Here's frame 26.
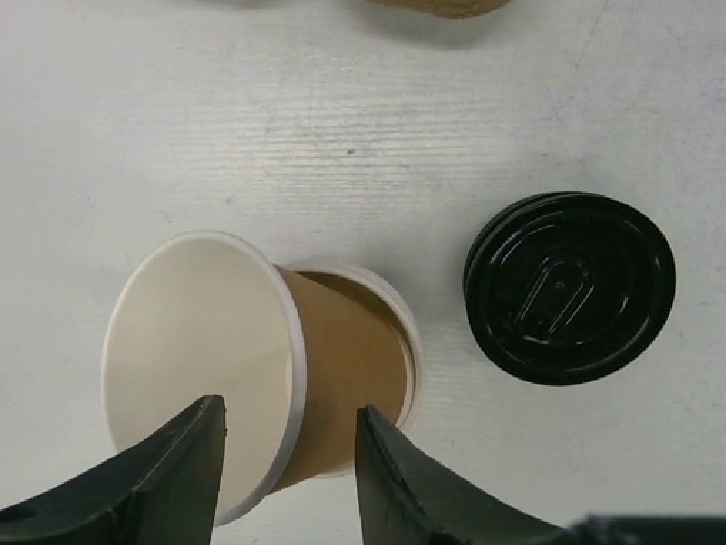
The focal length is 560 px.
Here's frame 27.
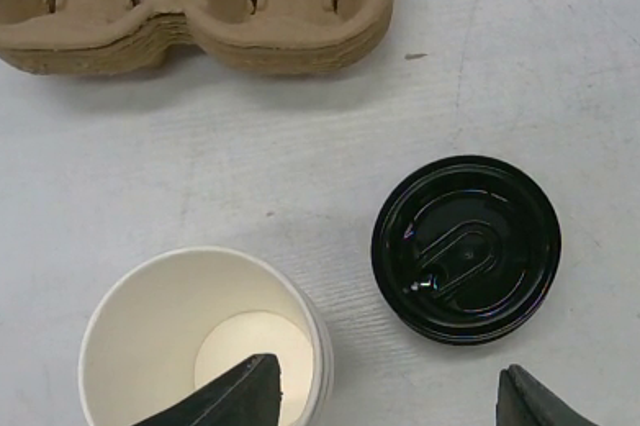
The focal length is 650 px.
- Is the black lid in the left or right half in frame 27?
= right
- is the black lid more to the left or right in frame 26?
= right
